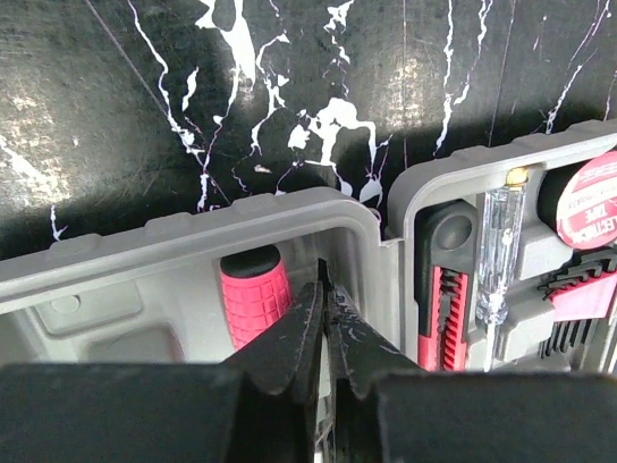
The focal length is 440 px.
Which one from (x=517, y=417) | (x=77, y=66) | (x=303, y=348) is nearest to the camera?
(x=517, y=417)

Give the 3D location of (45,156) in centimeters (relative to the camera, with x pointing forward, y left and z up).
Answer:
(12.4, 7.2, 2.1)

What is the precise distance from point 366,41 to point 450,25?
0.03m

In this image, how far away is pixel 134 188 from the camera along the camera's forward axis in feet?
0.44

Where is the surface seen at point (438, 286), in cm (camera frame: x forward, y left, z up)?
(16.1, -4.8, -2.0)

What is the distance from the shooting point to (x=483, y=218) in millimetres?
157

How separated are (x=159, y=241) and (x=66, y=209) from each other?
3.4cm

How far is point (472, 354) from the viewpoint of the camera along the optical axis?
191 mm

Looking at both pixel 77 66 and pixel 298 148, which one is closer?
pixel 77 66

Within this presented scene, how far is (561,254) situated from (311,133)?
119mm

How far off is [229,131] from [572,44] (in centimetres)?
12.8

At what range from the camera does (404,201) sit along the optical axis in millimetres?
141

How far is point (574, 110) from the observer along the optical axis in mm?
171

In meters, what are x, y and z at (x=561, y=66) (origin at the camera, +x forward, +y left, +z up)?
(0.160, -0.095, 0.062)

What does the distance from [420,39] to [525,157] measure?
2.06 inches

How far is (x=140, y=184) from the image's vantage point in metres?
0.13

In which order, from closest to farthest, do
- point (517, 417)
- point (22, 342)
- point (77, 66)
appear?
point (517, 417) → point (77, 66) → point (22, 342)

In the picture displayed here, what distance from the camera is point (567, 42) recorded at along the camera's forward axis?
0.16m

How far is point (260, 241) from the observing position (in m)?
0.12

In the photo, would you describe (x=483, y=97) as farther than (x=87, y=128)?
Yes

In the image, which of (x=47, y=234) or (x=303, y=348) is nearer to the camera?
(x=303, y=348)

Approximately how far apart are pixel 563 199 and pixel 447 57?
7.0 centimetres

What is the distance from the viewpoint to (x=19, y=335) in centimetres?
13.7
